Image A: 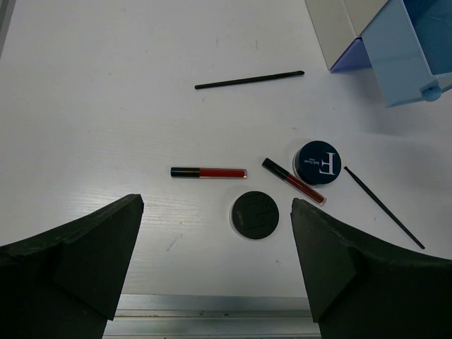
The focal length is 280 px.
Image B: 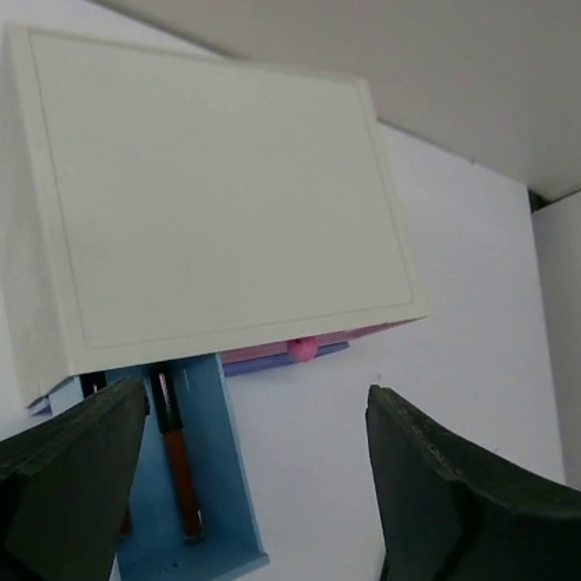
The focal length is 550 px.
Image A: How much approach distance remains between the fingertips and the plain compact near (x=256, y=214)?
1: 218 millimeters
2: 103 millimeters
2
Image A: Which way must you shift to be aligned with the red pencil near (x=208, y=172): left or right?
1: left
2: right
1
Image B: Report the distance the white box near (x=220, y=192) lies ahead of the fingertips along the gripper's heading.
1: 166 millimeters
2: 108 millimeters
1
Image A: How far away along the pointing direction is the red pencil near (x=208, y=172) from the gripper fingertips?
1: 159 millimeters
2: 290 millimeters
1
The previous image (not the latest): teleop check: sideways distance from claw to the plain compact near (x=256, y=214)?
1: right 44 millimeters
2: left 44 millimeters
1
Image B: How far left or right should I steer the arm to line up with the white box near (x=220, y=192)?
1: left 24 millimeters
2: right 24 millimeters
1
